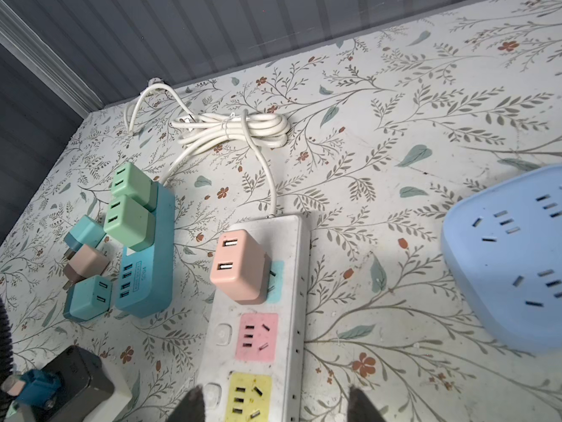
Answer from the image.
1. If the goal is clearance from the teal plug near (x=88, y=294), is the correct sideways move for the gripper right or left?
right
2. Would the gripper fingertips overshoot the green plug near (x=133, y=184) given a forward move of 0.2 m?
no
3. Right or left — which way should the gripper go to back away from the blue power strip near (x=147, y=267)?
right
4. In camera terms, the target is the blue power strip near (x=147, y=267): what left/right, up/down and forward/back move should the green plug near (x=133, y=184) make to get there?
0.022 m right / 0.086 m down / 0.015 m back
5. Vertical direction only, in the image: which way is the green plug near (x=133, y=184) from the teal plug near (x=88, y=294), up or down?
up
